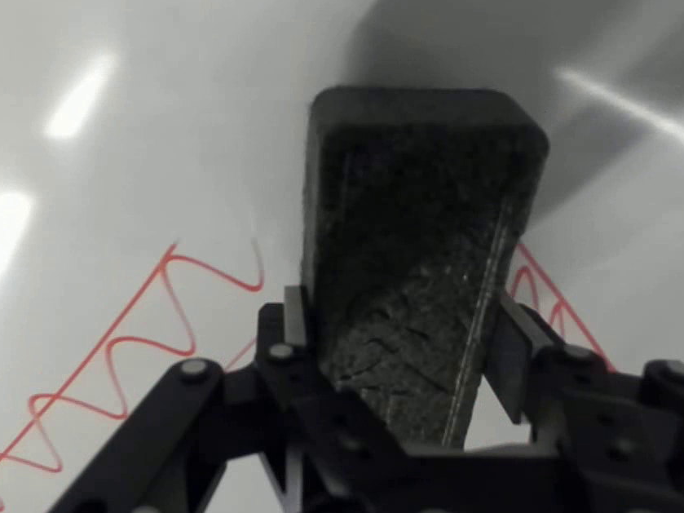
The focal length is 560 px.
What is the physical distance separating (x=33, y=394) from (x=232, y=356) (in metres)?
0.080

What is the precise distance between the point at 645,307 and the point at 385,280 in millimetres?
123

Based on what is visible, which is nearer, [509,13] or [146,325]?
[509,13]

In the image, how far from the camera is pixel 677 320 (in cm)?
21.6

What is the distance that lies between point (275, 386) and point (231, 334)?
9.3 cm

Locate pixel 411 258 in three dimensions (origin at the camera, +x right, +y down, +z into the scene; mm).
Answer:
(16, 1, 135)

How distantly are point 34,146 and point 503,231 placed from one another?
13.1 centimetres

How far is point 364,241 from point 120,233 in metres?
0.088

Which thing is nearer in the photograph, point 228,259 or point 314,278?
point 314,278

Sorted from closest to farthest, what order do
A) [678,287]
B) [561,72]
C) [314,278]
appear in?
[314,278], [561,72], [678,287]

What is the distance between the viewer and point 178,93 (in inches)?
6.06

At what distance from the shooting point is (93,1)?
13.7 cm

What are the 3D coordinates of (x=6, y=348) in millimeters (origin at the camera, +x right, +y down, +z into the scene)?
(-123, 34, 194)

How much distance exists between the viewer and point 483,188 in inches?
5.05

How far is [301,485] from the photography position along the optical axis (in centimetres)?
10.1

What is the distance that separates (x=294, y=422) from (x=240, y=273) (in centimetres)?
9.5

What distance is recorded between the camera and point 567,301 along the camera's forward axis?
20.7 cm

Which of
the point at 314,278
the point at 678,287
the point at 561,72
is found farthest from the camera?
the point at 678,287

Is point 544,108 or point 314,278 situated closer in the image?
point 314,278

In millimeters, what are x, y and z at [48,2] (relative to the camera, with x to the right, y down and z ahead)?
(-75, -65, 135)

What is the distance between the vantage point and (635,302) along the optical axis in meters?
0.211

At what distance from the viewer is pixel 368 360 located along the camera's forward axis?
0.147m

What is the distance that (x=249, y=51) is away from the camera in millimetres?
152
